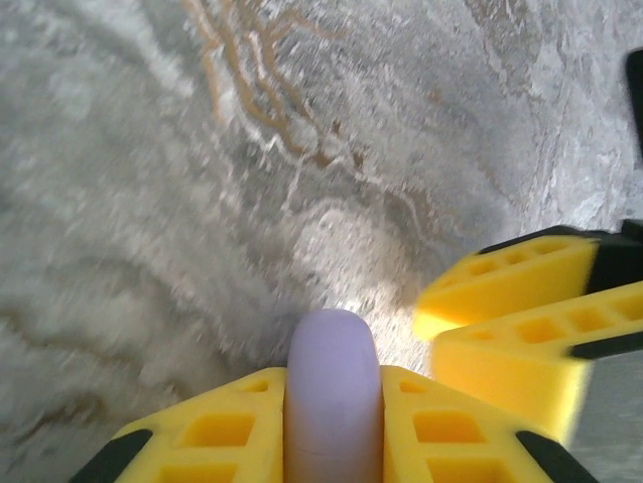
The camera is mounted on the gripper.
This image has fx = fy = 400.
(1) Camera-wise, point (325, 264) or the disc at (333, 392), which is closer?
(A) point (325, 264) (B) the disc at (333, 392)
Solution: (B)
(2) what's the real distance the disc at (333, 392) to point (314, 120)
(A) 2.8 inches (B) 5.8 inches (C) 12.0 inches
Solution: (A)
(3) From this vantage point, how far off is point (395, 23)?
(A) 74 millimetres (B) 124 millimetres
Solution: (B)
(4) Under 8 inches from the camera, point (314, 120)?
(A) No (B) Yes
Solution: (B)
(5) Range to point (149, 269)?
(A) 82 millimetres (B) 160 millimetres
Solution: (A)
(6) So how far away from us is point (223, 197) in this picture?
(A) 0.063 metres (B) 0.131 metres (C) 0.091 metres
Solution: (C)
